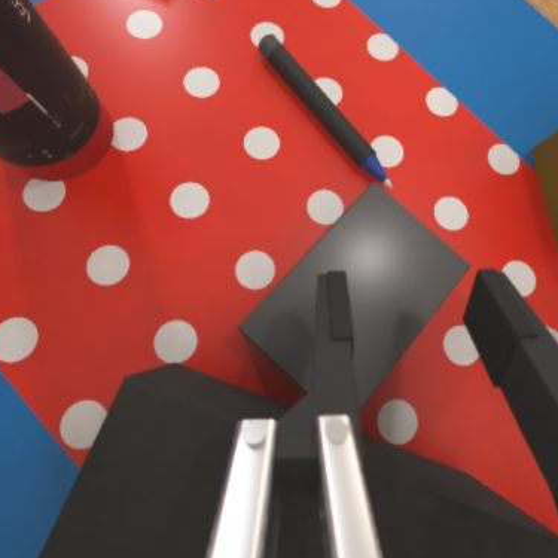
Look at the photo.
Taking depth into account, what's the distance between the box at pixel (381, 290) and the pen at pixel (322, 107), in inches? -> 3.6 in
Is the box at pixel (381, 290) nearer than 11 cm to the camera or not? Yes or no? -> no
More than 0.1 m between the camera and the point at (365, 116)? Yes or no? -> yes
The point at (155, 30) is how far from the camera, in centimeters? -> 18.2 cm
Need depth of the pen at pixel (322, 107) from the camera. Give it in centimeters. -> 16.7 cm
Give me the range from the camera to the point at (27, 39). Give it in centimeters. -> 11.1 cm
